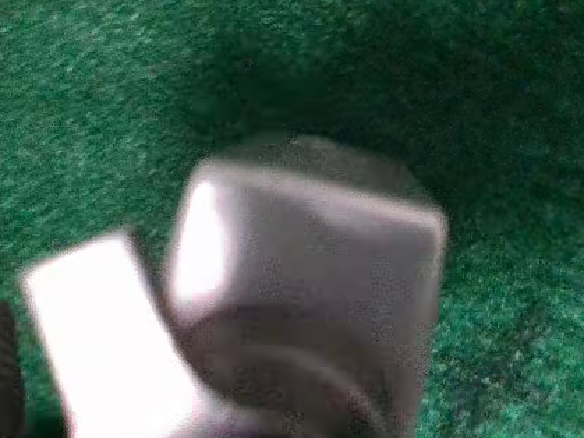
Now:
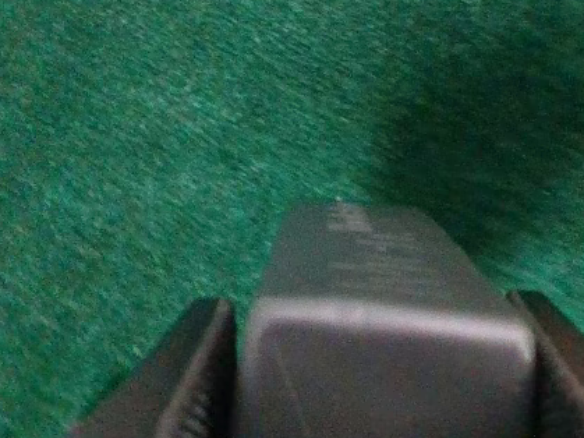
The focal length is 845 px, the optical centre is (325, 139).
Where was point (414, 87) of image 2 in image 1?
[448, 25]
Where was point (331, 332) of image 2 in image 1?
moved
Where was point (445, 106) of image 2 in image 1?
[488, 52]
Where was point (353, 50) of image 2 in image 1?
out of view
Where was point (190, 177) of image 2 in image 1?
[139, 142]
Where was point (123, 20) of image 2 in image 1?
out of view
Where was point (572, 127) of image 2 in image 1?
out of view
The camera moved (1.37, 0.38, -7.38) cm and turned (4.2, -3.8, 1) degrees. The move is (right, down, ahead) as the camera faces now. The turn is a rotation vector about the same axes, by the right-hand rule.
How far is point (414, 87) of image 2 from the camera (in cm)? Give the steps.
In image 1: (448, 25)
Lens distortion: small
Corrected for the turn = (448, 25) rotated by (-4.2, 3.8, -1) degrees = (503, 84)
Shift in x = 503 - 414 = 89 px
Pixels from centre = 503 - 325 = 178 px
Depth = (focal length × move right - pixels from centre × move ahead) / shift = (845 × 1.37 - 178 × (-7.38)) / 89 = (1157.65 - (-1313.64)) / 89 = 2471.29 / 89 = 27.8 cm
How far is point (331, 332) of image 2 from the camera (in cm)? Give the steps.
In image 1: it moved, so can't triangulate
Estimated depth ≈ 9.6 cm
